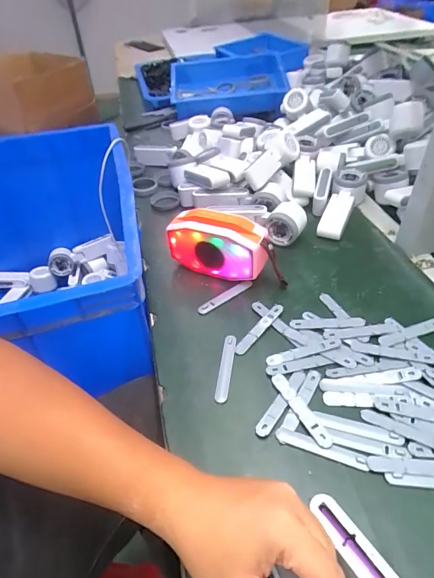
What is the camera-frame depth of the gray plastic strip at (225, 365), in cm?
45.7
